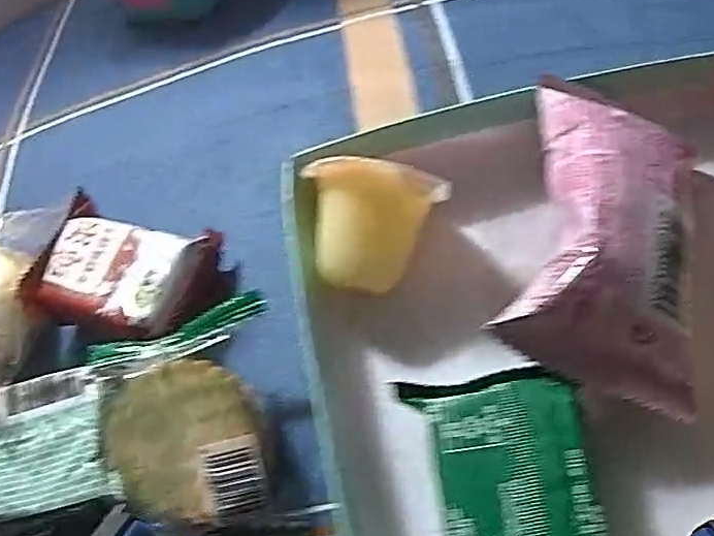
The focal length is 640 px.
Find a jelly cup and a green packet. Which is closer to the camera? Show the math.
Jelly cup: pixel (363, 221), depth ≈ 19.4 cm
Green packet: pixel (523, 505), depth ≈ 15.4 cm
Compare the depths: 15.4 < 19.4
Closer to the camera: green packet
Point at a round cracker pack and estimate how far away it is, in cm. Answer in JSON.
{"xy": [188, 443], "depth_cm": 17.9}
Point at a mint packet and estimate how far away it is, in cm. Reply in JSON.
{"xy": [38, 448], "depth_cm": 18.5}
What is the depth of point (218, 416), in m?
0.182
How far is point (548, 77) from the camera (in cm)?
20.4
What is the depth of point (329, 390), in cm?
18.1
